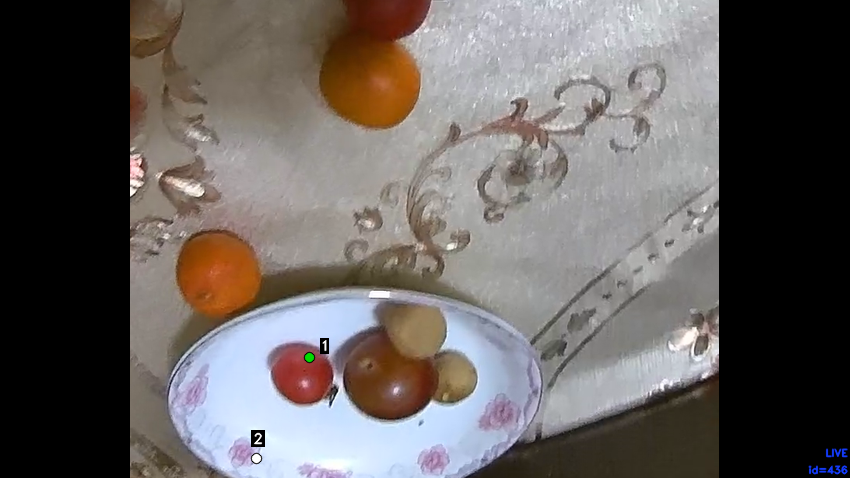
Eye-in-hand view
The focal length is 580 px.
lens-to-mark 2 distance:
309 mm.
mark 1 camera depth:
263 mm.
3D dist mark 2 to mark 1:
96 mm.
